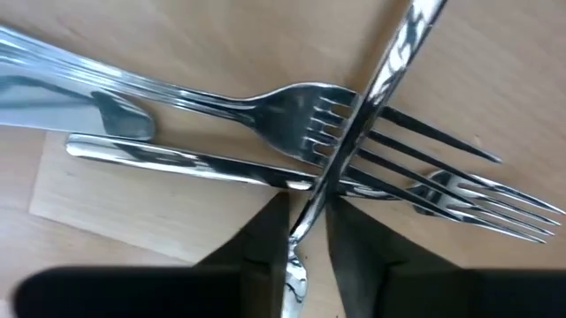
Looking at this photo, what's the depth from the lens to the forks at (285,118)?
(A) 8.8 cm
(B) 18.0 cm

(A) 8.8 cm

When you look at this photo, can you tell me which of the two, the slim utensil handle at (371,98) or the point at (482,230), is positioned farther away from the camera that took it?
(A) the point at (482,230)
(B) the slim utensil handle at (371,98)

(A) the point at (482,230)

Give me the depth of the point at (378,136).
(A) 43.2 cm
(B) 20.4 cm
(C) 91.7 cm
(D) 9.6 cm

(D) 9.6 cm

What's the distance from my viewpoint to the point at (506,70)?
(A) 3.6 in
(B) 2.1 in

(A) 3.6 in

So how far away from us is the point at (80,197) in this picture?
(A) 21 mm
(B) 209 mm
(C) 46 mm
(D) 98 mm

(D) 98 mm

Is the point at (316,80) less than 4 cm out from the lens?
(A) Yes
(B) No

(B) No

